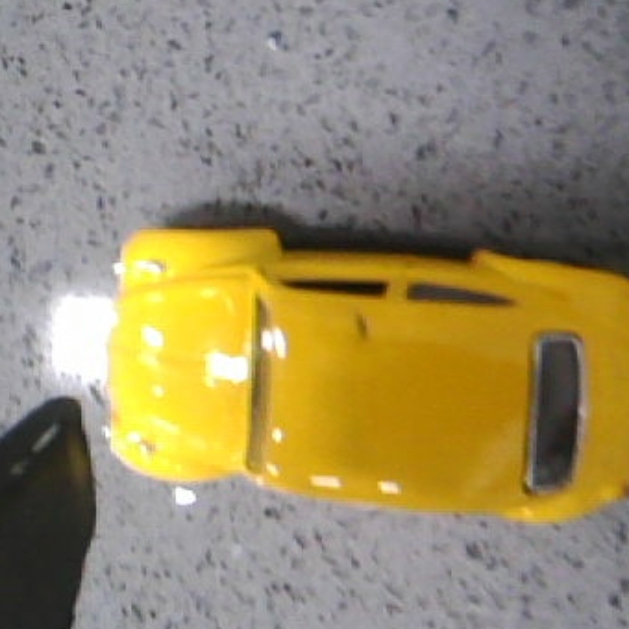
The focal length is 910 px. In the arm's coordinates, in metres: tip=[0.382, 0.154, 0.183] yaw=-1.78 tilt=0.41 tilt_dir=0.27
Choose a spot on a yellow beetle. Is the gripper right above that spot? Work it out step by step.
Yellow beetle: at (485, 383)
Where the gripper would land: (432, 402)
Gap right in the picture ≈ 0.009 m
Gap up in the picture ≈ 0.003 m
Picture right, in the arm's axes = (cos(yaw), sin(yaw)) = (cos(-1.78), sin(-1.78)) = (-0.208, -0.978)
Picture up, in the arm's axes = (-sin(yaw), cos(yaw)) = (0.978, -0.208)
Move = gap right × picture right + gap up × picture up = 0.009 × (-0.208, -0.978) + 0.003 × (0.978, -0.208) = (0.001, -0.009) m
Target = tip + move = (0.382, 0.154) + (0.001, -0.009) = (0.383, 0.145) m
Distance to move = √(0.001² + (-0.009)²) = 0.009 m
Lined up (within 0.02 m)? 0.009 < 0.02, so yes
